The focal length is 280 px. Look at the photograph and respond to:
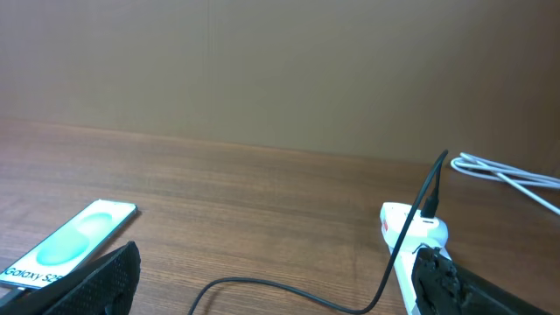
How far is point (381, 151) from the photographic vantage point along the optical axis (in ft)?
2.029

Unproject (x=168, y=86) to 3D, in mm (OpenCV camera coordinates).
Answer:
(-236, -153, 614)

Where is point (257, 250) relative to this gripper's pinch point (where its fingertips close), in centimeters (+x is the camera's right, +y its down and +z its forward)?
(-2.4, 8.2, 25.9)

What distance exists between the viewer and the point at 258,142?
0.644 m

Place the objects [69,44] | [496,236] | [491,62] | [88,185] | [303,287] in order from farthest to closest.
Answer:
[69,44] → [491,62] → [88,185] → [496,236] → [303,287]

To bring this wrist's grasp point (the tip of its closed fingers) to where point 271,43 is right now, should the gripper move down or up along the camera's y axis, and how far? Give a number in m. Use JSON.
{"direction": "up", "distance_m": 0.255}

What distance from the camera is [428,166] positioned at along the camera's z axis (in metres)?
0.604

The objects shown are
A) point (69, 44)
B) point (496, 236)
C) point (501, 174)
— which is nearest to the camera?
point (496, 236)

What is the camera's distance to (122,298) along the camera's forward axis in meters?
0.085

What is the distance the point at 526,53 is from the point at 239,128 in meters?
0.560

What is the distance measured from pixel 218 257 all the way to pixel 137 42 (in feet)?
1.585

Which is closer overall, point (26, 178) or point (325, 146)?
point (26, 178)

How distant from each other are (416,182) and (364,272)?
27.4cm

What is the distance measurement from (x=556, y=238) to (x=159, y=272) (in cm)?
54.8

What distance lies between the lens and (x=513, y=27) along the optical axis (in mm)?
489

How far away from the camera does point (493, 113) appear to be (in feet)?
1.817

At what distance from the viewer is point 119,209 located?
0.393 metres

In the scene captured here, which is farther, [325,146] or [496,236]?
[325,146]

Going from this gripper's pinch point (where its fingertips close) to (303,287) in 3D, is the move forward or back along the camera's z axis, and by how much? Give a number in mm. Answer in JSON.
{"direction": "forward", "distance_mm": 214}

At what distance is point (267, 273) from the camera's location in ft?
1.058

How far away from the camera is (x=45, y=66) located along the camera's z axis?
63.0 centimetres

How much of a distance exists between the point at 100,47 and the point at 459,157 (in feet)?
2.611

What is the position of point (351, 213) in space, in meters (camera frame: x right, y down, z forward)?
(0.114, 0.087, 0.437)

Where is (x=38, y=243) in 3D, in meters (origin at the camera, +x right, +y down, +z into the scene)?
(-0.288, 0.105, 0.339)

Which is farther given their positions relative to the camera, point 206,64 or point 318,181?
point 206,64

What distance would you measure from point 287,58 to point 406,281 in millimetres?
432

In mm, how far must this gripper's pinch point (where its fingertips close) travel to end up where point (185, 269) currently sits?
265
